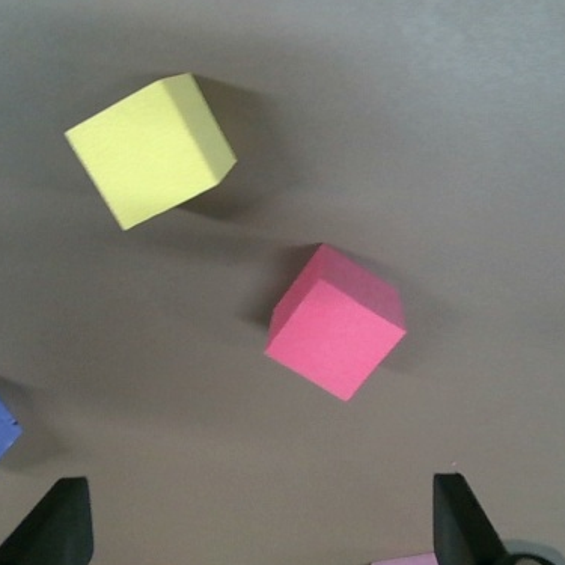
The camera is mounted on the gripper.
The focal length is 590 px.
Which sideways nudge to the yellow block located at (152, 151) is the risky one with the pink block located at (336, 321) nearby, right or left from the camera's view?
right
From the viewpoint of someone looking out from the camera, is the yellow block located at (152, 151) on their right or left?
left
